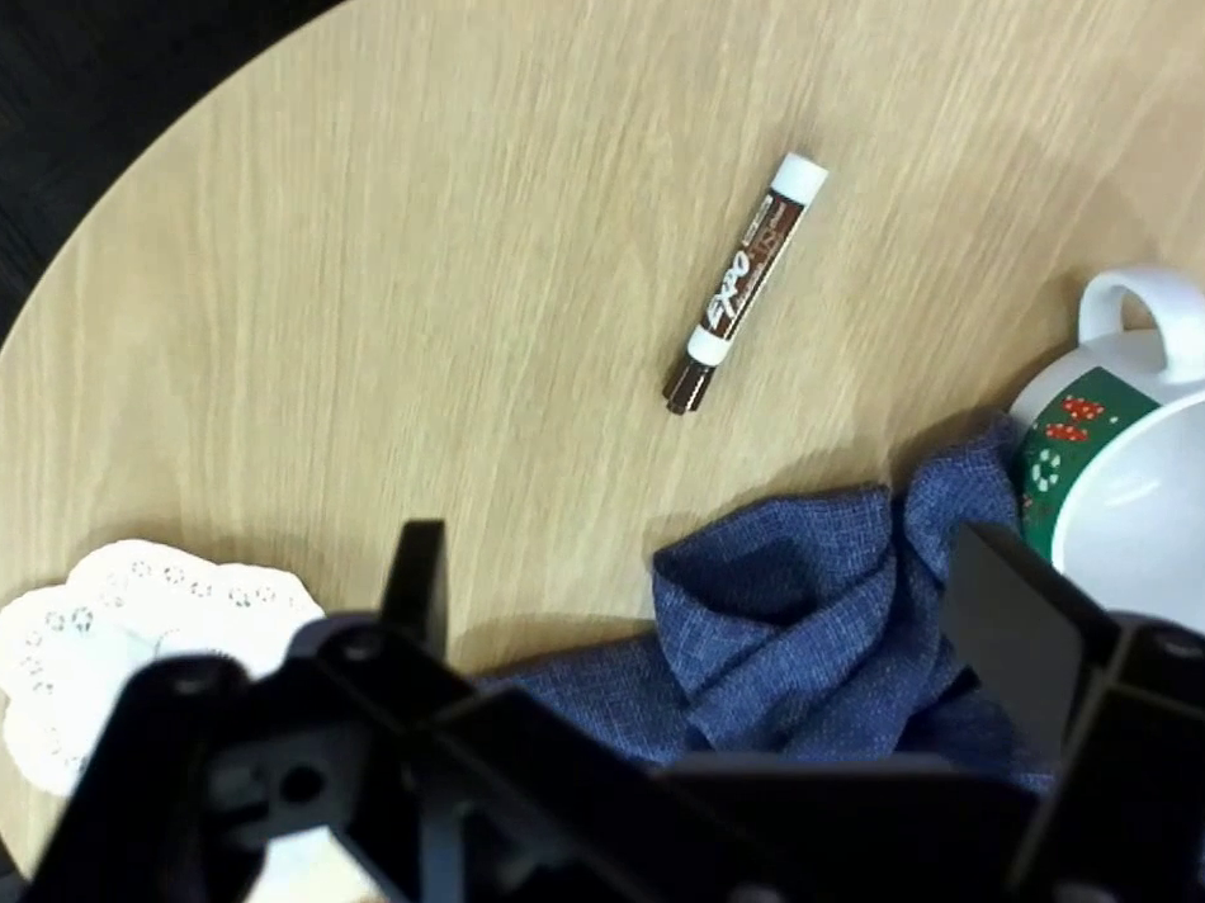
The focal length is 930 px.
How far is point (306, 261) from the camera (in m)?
0.406
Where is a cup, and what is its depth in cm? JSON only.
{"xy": [1159, 483], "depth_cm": 42.6}
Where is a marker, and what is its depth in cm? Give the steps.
Position in the image: (742, 280)
Edges: (669, 410), (809, 159)
Size in pixels = √((809 − 669)² + (410 − 159)²) = 287 px
Real size ≈ 11.7 cm
Depth = focal length × real size ÷ size in pixels = 930 × 11.7 ÷ 287 = 37.9 cm
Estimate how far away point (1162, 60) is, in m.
0.359
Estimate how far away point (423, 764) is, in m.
0.095
